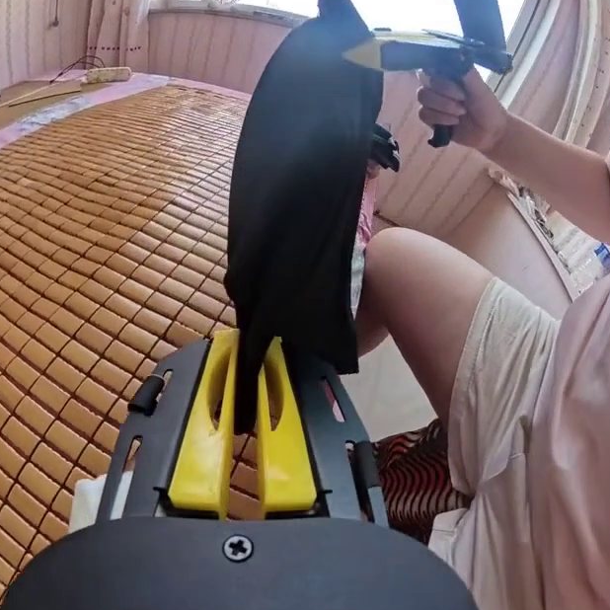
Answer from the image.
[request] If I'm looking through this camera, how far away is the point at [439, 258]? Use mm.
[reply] 466
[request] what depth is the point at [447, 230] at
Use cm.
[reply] 192.0
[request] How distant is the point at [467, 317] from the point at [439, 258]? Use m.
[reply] 0.125
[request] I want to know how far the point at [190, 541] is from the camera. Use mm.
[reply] 39
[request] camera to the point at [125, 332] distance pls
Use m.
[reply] 0.276
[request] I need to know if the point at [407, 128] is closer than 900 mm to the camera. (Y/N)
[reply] N
